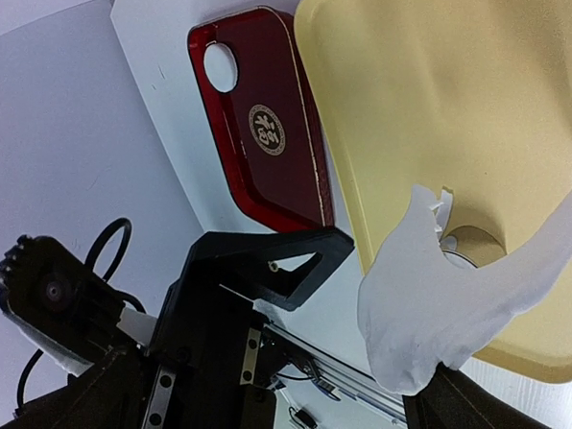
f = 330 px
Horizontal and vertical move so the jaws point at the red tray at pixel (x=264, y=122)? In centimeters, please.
1.1 cm to the left / 1.0 cm up.

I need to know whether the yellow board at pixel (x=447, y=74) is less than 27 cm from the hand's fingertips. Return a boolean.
True

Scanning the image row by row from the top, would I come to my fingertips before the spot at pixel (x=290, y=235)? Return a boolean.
False.

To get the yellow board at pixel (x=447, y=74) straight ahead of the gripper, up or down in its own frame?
Up.

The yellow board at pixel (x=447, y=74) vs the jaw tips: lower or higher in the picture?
Higher.

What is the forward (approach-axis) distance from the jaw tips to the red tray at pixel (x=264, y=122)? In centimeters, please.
About 27.1 cm.

